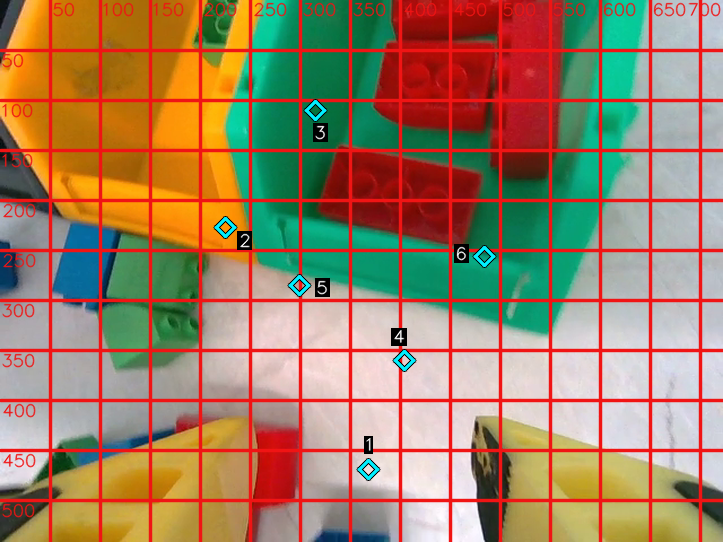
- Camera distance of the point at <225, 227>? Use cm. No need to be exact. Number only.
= 19
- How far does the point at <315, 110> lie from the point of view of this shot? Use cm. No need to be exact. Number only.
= 19
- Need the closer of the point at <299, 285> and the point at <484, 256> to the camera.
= point at <484, 256>
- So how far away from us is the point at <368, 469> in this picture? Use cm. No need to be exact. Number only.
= 20
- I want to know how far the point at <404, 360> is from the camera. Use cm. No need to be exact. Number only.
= 20
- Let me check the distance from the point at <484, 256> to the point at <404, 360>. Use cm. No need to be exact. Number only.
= 7
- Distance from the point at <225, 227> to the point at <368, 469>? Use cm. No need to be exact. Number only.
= 12
